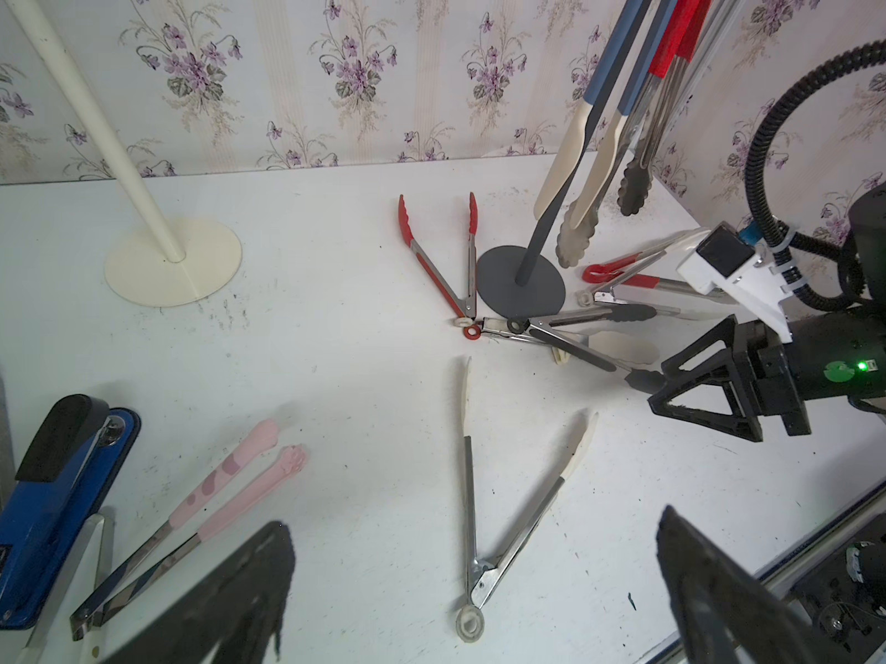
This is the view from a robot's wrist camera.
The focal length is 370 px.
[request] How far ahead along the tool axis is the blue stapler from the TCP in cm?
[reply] approx. 16 centimetres
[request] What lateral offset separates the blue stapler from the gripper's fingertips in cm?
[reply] 32 centimetres left
